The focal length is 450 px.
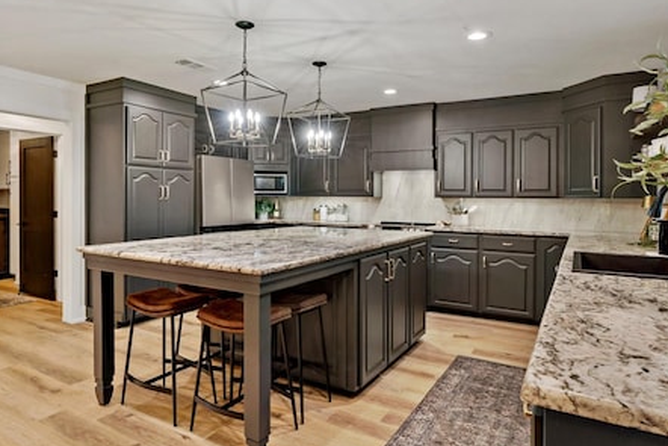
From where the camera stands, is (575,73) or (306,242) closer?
(306,242)

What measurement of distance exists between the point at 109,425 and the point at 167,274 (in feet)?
2.98

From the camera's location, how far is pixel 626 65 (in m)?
3.85

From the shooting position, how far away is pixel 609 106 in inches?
164

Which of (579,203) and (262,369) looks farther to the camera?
(579,203)

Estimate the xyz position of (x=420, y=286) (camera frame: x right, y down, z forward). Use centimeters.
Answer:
(72, 53, 388)

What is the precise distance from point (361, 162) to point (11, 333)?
416cm

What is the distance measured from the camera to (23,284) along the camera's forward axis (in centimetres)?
546

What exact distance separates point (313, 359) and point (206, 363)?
2.49 ft

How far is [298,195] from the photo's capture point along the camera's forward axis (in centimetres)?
636

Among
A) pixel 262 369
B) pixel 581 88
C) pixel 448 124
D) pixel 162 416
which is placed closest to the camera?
pixel 262 369

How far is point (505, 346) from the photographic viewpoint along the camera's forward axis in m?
3.95

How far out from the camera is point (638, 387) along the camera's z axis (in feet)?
2.47

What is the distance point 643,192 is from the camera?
166 inches

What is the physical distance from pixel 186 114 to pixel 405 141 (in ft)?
8.37

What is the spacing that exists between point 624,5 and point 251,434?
3042 mm

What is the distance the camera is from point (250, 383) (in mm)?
2060

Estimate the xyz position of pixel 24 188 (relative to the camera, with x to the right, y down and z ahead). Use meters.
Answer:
(-3.87, -0.44, 5.35)

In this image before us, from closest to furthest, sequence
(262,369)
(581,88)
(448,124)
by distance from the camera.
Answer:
(262,369) < (581,88) < (448,124)

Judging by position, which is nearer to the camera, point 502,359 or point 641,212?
point 502,359

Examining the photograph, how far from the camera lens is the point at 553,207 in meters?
5.07

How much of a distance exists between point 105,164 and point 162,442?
2.97 metres

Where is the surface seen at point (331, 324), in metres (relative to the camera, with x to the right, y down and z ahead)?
(-0.02, 0.63, 2.85)
